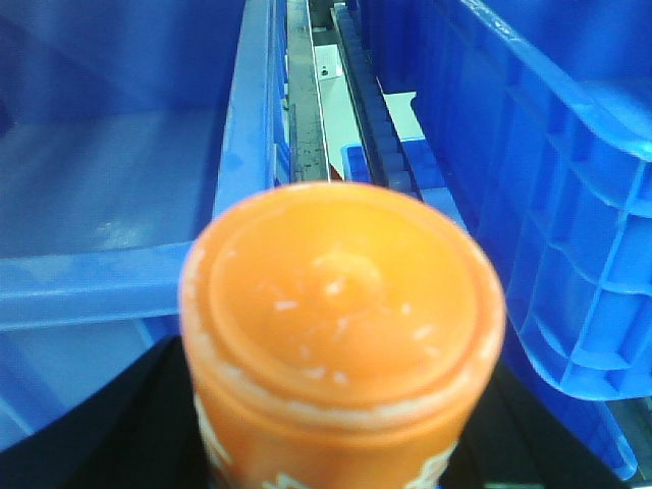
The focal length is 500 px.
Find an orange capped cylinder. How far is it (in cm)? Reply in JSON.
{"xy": [341, 306], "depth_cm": 7.4}
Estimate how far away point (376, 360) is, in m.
0.07
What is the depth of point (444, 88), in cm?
45.2
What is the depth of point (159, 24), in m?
0.52
